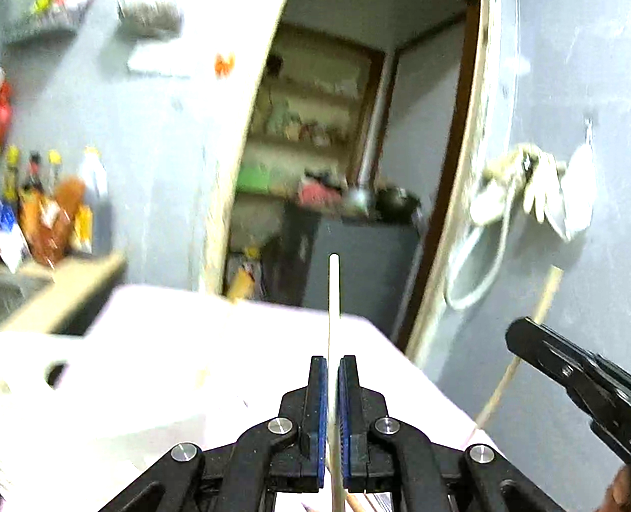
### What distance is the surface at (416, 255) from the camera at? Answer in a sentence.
Seen from the camera, the surface at (416, 255) lies at a depth of 135.6 centimeters.

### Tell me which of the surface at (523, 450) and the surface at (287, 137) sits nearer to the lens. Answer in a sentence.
The nearer to the camera, of the surface at (523, 450) and the surface at (287, 137), is the surface at (523, 450).

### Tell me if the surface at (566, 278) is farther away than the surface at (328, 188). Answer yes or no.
no

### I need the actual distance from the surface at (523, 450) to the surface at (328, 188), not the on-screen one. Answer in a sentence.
The segment joining the surface at (523, 450) and the surface at (328, 188) has a length of 169.2 centimeters.

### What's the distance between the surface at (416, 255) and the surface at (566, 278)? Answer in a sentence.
The direct distance between the surface at (416, 255) and the surface at (566, 278) works out to 77.5 centimeters.

